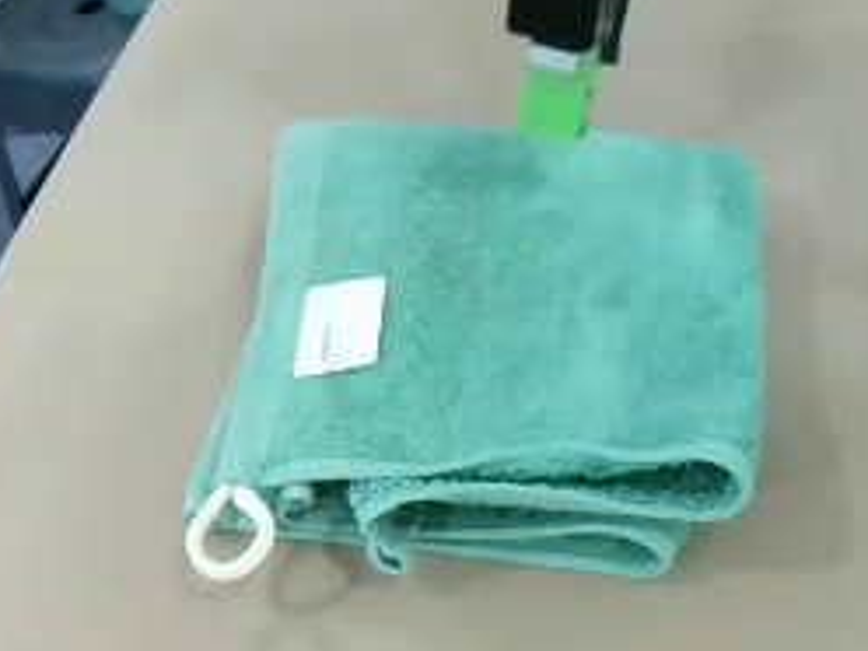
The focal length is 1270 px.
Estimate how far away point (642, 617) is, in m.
0.392
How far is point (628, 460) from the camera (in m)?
0.378
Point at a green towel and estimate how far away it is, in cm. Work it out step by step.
Position in the image: (554, 407)
Endpoints: (251, 341), (761, 366)
Size in the image = √((761 - 251)² + (366 - 341)²) = 511 px
Actual size ≈ 17.3 cm
Distance = focal length × actual size / size in the image = 1270 × 17.3 / 511 = 43.0 cm
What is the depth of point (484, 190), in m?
0.449
